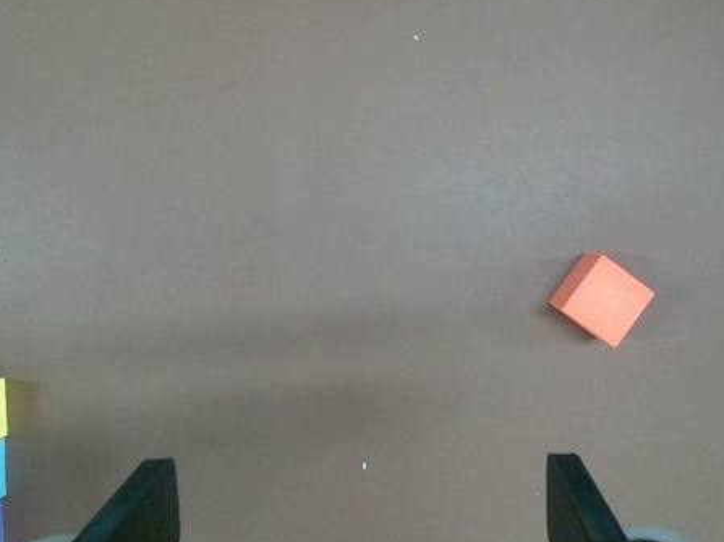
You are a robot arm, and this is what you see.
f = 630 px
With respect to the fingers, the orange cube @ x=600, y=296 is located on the right.
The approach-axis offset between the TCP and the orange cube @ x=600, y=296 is 38.9 centimeters.
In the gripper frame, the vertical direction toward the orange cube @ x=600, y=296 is down.
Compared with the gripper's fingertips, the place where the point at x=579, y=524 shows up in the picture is lower.
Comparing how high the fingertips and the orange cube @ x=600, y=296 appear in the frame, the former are lower.
